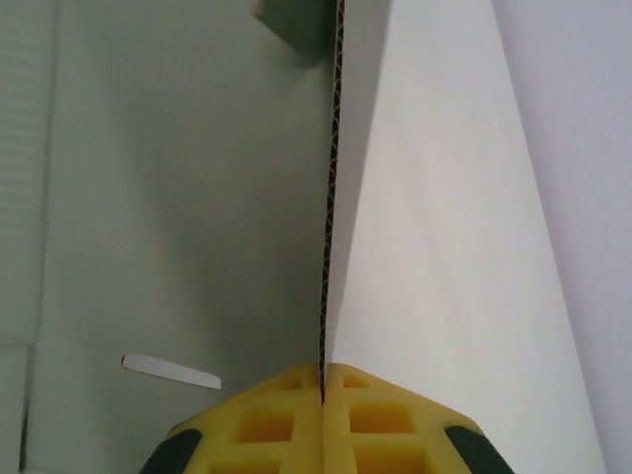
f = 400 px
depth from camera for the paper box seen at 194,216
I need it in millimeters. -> 168mm
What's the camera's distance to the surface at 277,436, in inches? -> 2.9in
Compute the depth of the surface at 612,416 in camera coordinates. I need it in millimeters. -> 457mm
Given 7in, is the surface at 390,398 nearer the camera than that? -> Yes
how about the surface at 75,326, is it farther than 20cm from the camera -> No
